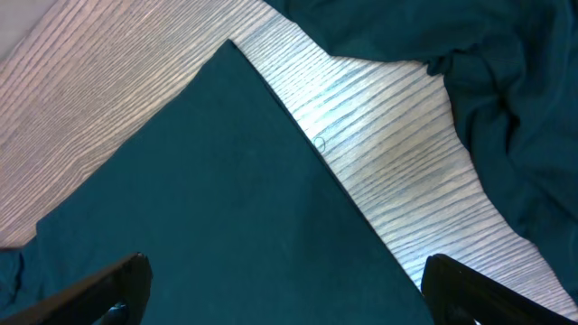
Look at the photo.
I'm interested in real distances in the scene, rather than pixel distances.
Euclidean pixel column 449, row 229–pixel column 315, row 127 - 15.3 centimetres.
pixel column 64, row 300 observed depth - 6.2 centimetres.
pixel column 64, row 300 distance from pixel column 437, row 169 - 27.1 centimetres.
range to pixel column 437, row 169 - 26.0 centimetres.
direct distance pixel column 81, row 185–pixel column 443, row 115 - 39.7 centimetres.
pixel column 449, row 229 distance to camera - 26.5 centimetres.
